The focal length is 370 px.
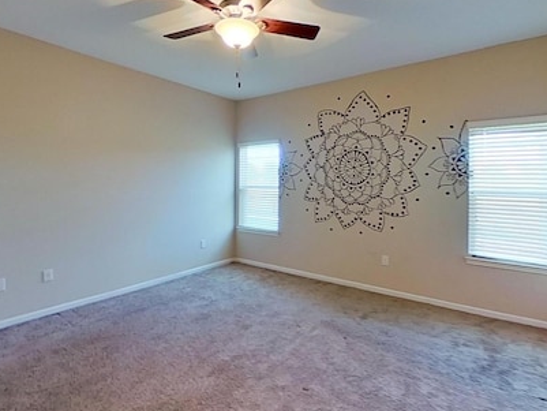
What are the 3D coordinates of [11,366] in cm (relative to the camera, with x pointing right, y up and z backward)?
(-195, -120, -274)

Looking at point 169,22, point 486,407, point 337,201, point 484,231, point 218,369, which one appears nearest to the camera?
point 486,407

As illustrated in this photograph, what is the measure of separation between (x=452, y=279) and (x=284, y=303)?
1.90 m

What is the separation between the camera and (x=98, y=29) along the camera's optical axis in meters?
3.36

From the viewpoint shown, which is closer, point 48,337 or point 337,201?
point 48,337

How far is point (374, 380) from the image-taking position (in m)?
2.57

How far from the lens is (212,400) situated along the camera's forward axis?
2325 millimetres

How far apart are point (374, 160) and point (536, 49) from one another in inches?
75.7

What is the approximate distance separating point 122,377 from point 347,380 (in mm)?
1594

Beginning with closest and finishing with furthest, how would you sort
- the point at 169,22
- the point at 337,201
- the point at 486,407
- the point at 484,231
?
the point at 486,407
the point at 169,22
the point at 484,231
the point at 337,201

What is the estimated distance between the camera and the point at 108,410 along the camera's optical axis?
2.22 m

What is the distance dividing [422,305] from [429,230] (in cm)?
87

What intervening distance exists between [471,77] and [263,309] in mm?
3334

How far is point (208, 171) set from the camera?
18.6 feet

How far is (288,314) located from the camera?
3.86 m

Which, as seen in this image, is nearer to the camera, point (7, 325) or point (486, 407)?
point (486, 407)

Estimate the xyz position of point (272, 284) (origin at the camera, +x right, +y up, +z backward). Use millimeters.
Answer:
(-17, -1071, -4947)

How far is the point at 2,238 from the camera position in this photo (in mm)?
3451

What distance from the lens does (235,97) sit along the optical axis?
5907 millimetres

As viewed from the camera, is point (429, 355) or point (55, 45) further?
point (55, 45)

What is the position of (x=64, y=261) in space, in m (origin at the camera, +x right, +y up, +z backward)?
(-2.24, -0.60, -3.96)

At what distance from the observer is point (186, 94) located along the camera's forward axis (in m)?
5.26

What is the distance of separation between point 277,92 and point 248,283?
2857 millimetres
